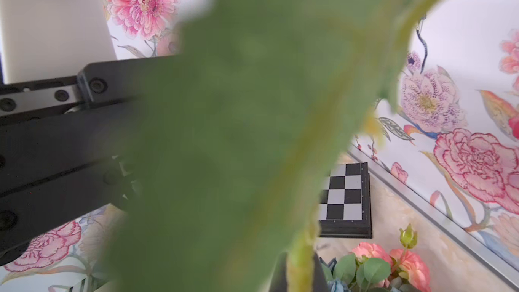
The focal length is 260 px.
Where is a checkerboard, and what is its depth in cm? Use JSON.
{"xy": [345, 220], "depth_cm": 50.9}
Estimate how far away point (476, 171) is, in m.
0.387
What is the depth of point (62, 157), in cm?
11.7
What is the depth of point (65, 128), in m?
0.118
